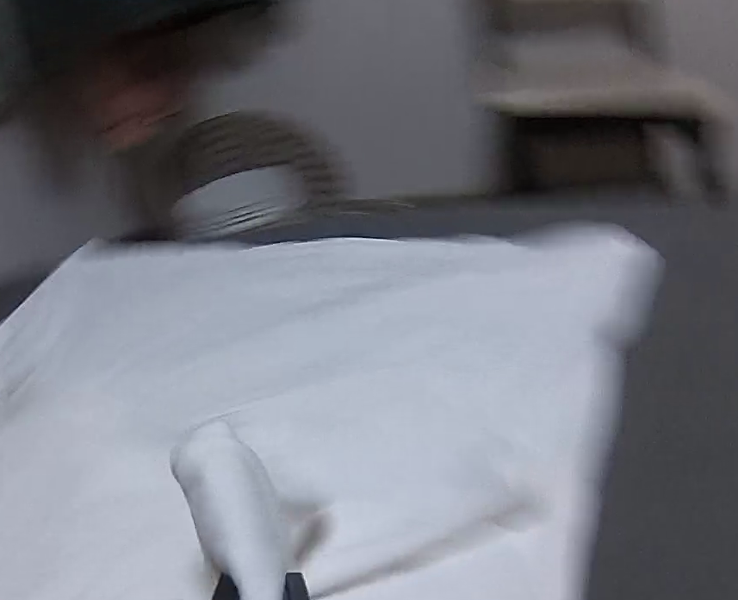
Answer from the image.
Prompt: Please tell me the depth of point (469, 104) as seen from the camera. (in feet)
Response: Close to 5.0 feet.

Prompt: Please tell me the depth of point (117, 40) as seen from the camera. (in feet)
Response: Close to 4.0 feet.

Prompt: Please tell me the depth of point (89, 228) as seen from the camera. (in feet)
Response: Close to 4.8 feet.

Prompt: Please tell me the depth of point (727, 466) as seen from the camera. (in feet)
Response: Close to 0.8 feet.

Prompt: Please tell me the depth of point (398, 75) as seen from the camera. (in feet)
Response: Close to 4.9 feet.

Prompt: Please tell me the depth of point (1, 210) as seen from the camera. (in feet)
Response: Close to 3.9 feet.

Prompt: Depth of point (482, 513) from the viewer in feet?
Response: Maybe 0.7 feet.

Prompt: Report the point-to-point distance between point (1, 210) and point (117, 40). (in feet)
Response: That's roughly 1.4 feet.

